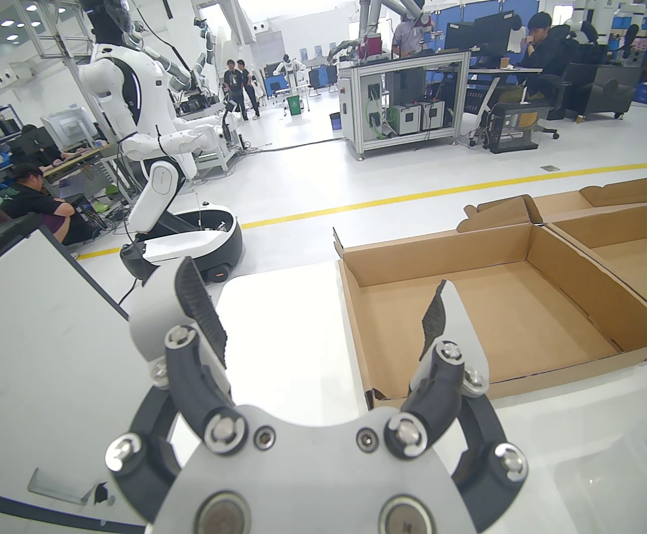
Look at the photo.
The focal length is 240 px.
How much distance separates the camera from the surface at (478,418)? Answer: 7.1 cm
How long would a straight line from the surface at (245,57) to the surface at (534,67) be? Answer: 510.8 cm
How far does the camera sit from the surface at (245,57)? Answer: 481.4 cm
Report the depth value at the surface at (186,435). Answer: 27.6 cm
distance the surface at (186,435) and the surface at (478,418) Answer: 32.4 cm
